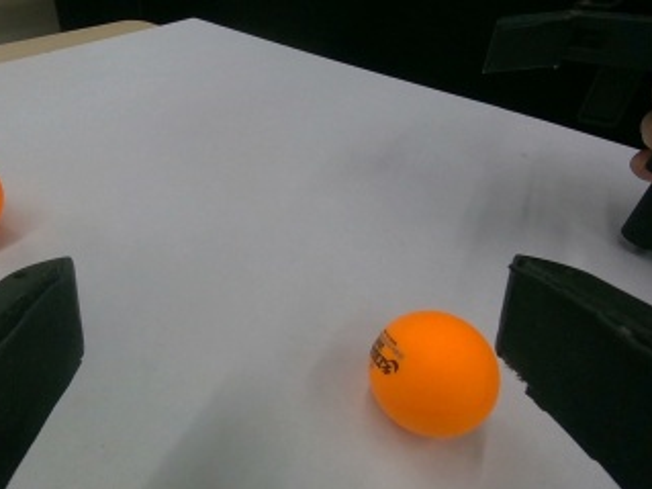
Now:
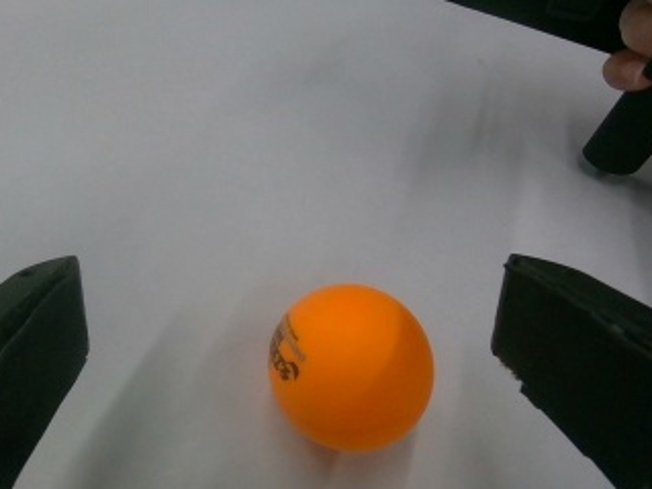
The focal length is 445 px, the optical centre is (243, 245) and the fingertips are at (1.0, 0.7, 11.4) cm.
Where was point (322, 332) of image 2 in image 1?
[415, 339]
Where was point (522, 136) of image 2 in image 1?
[565, 216]
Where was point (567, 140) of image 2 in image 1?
[606, 221]
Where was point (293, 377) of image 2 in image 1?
[393, 371]
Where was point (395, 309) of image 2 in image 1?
[469, 327]
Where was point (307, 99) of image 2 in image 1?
[377, 180]
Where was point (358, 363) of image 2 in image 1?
[444, 360]
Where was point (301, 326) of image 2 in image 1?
[398, 335]
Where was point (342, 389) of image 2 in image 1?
[432, 379]
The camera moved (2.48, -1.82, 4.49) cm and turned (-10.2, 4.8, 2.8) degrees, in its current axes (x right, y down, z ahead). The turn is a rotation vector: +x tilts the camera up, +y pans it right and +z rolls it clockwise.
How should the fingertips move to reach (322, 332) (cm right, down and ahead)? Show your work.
In image 1: (415, 339)
Lens distortion: small
With the camera's turn undone = (415, 339) rotated by (10.2, -4.8, -2.8) degrees = (373, 250)
Parallax in y = 250 - 332 = -82 px
Pixels from centre = 250 - 245 = 5 px
Depth = (focal length * move down - pixels from centre * move ahead) / parallax = (445 * (-1.82) - 5 * 4.49) / (-82) = (-809.9 - 22.45) / (-82) = -832.35 / (-82) = 10.2 cm
Right of the camera = (x - centre x) * depth / focal length = (322 - 243) * 10.2 / 445 = 1.8 cm
Down from the camera = (y - centre y) * depth / focal length = (332 - 245) * 10.2 / 445 = 2.0 cm
From the fingertips = (right, down, depth) - fingertips = (1.8, 2.0, 10.2) - (1.0, 0.7, 11.4) = (0.8, 1.3, -1.2) cm
Between the fingers? yes
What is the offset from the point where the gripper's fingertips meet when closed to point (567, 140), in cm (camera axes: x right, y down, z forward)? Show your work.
In image 1: (606, 221)
Lens distortion: small, but there's too little parallax to triangulate reliably
Estimated depth ≈ 23.8 cm
Right of the camera ≈ 17.5 cm
Down from the camera ≈ -5.7 cm
From the fingertips = (right, down, depth) - fingertips = (17.5, -5.7, 23.8) - (1.0, 0.7, 11.4) = (16.5, -6.4, 12.4) cm
Between the fingers? no
